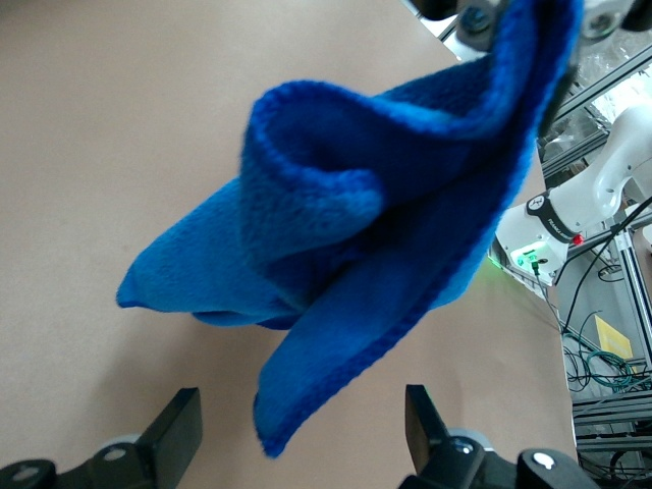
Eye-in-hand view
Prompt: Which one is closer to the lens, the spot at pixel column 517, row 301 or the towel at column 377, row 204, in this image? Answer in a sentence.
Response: The towel at column 377, row 204 is closer to the camera.

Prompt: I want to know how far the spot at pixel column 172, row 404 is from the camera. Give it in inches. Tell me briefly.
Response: It's roughly 5.5 in from the lens.

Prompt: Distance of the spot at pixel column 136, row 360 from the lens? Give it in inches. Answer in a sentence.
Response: The spot at pixel column 136, row 360 sits about 16.4 in away.

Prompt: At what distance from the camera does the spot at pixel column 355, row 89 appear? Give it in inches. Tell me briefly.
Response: It's 35.2 in away.

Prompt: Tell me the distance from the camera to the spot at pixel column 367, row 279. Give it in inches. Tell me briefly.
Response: 4.5 in, roughly.

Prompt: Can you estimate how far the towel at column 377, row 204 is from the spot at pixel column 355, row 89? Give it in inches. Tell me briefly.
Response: Roughly 34.6 in.

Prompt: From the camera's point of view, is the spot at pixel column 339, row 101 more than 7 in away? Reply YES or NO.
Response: NO

